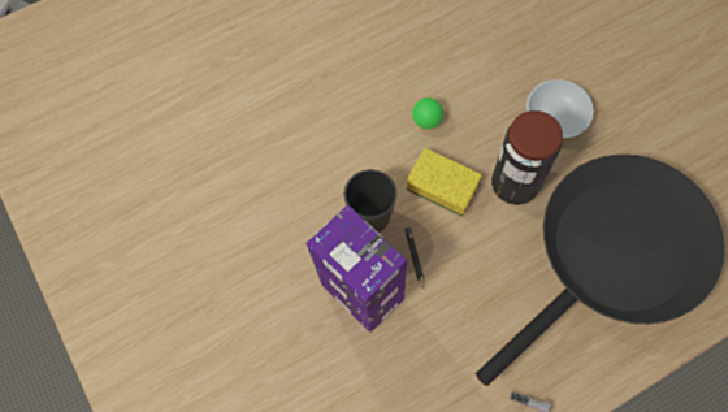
Q1. Estimate the distance between the camera and pixel (661, 193). I need it in mm. Return JSON.
A1. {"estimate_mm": 939}

Q2. I need to know which of the ball seen at (428, 113) and the jar seen at (527, 156) is farther from the camera. Return JSON.
A2. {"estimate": "ball"}

Q3. I need the actual distance from the jar seen at (527, 156) to the box seen at (359, 268), not the on-screen one. I need it in mm. Return JSON.
A3. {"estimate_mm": 252}

Q4. If I'm looking through this camera, how far away is pixel (603, 241), in mm? Return JSON.
A4. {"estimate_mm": 922}

Q5. What distance is pixel (108, 397) from the camera at, in mm? Return JSON.
A5. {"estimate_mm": 875}

